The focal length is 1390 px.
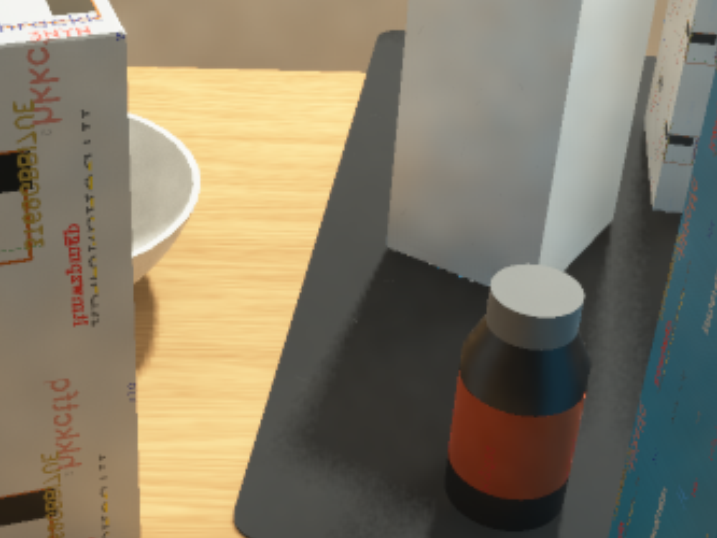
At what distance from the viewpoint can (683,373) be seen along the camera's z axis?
0.384m

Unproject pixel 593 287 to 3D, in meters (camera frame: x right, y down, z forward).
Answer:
(0.102, 0.008, 0.614)

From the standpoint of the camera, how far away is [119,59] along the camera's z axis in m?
0.368

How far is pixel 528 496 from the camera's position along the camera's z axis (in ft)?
1.564

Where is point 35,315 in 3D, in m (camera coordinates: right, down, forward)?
(-0.095, 0.014, 0.404)

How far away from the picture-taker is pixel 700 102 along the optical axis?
637 mm

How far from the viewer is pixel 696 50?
2.047 feet

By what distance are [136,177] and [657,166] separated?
247mm

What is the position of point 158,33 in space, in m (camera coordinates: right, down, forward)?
(-0.154, -0.182, 1.058)

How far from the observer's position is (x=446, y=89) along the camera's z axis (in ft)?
1.871

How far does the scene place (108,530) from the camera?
46.2 centimetres

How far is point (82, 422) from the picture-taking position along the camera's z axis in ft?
1.419

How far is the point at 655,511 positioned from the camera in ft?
1.339
